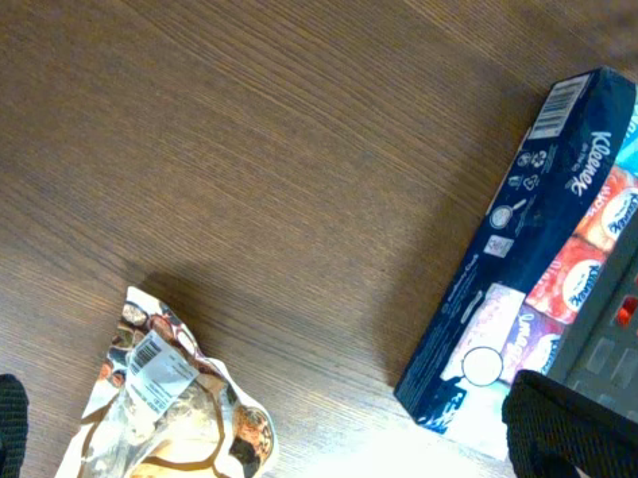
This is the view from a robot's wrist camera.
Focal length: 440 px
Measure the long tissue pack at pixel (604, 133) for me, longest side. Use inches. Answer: 10.3 in
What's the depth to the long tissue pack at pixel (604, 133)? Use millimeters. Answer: 279 mm
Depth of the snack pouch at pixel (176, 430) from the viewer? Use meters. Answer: 0.269 m
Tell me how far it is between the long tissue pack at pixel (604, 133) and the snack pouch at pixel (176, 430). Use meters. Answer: 0.331 m
